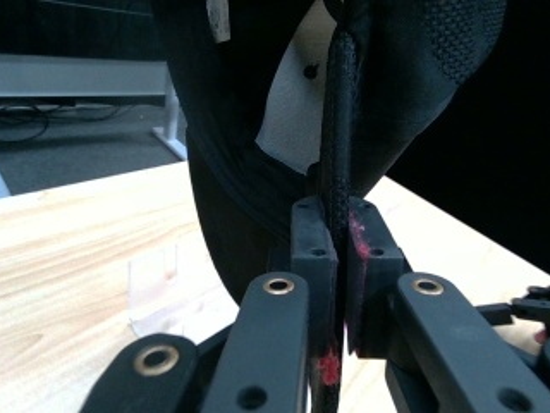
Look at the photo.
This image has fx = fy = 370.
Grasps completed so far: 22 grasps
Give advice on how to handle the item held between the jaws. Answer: Keep a gentle but firm grip on its edge so the soft fabric doesn't slip or get crushed.
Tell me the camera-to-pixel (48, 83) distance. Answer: 58.3 inches
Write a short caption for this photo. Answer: Gripper holding dark fabric item
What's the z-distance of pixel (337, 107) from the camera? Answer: 3.4 inches
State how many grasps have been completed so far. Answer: So far, 22 grasps have been completed.
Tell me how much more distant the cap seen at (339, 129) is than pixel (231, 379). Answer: 1.5 inches
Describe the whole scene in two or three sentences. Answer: A black gripper is pinching the edge of a dark fabric item that looks like a cap, above a light wood-grain table. The gripper's jaws have reddish-pink marks on them. In the background there is a grey floor with some dark cables on it.
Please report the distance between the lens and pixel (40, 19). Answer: 55.4 inches
